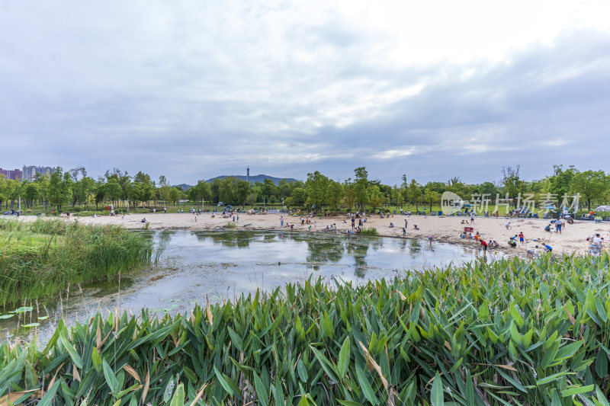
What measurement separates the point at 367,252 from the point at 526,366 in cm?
1860

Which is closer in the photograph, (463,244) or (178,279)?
(178,279)

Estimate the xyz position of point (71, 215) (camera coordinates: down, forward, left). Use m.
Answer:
(2.09, 42.47, 37.61)

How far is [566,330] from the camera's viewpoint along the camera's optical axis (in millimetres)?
1921

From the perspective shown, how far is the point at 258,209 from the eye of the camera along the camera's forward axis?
211 feet

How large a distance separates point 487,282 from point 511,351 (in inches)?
75.3

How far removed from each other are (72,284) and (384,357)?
499 inches

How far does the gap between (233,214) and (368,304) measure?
167ft

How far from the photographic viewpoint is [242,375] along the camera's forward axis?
1.86 metres

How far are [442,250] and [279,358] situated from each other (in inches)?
866

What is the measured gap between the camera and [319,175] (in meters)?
52.2

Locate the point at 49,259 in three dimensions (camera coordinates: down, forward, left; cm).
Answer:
(186, 871, 842)

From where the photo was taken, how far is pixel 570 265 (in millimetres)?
4363

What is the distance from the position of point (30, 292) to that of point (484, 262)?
11910mm

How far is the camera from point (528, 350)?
1.79 m

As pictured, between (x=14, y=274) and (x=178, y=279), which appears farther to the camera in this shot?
(x=178, y=279)

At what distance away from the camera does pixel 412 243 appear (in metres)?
24.1

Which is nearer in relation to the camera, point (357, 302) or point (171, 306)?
point (357, 302)

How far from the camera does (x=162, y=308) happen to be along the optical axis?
8.52 metres

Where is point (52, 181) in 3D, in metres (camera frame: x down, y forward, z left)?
(-3.98, 49.16, 47.08)

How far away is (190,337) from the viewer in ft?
7.41

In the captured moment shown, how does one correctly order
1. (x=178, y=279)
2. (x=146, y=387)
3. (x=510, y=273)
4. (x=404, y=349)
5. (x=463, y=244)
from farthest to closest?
(x=463, y=244) > (x=178, y=279) > (x=510, y=273) > (x=404, y=349) > (x=146, y=387)

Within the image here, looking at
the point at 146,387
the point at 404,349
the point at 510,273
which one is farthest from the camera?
the point at 510,273
